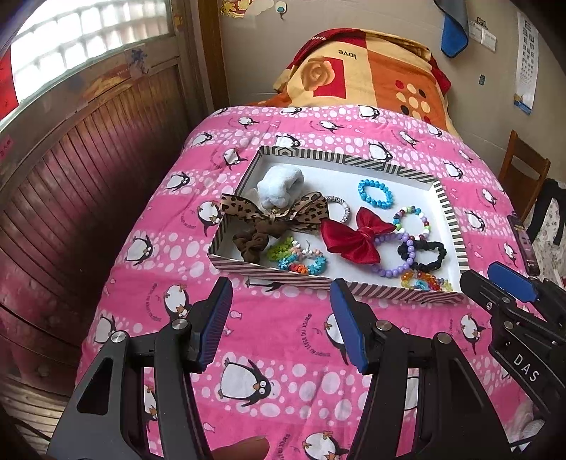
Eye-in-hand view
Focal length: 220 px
Can you estimate how far the spot at (221, 294) is from the spot at (352, 349) in cm?
Answer: Roughly 6.4 cm
What is the distance between the camera and the spot at (221, 294) in cm?
Answer: Roughly 10.0 cm
Quick check: how far is the spot at (351, 211) from the spot at (309, 101) in cm?
Answer: Roughly 37.9 cm
How far from the spot at (114, 120) is the spot at (408, 282) in cm?
Answer: Roughly 60.0 cm
camera to the spot at (351, 211) distance pls
In cm, please.
Answer: Roughly 31.4 cm
How far does the camera sit from the spot at (408, 282) in cm?
Answer: Roughly 23.7 cm
Please report the distance between the lens and the spot at (114, 120). In cm, please.
Answer: Roughly 31.7 cm
The spot at (360, 406) — depth in cm?
Answer: Roughly 15.9 cm
